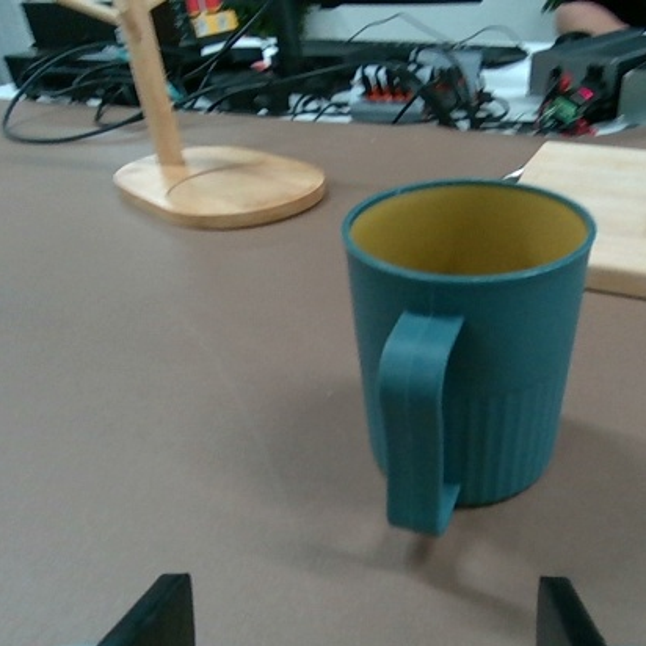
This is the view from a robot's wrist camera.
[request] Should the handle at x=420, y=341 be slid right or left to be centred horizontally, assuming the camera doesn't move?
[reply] Left.
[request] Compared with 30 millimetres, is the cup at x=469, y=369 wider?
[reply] Yep.
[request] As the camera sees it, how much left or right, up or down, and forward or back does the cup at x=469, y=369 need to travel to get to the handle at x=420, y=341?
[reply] Left: 15 millimetres; up: 7 millimetres; back: 19 millimetres.
